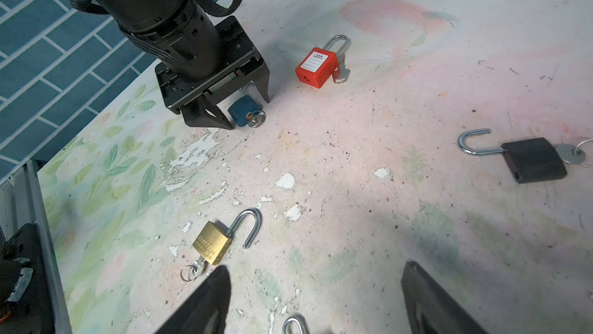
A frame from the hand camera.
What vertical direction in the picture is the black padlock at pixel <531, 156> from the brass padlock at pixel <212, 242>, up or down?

up

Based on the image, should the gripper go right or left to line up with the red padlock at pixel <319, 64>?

right

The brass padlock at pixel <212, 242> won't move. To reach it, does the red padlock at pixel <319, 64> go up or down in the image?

down

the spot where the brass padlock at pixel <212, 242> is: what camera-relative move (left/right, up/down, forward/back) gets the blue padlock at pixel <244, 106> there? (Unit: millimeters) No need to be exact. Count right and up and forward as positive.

-8, -141, -80

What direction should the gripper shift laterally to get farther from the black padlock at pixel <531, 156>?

left

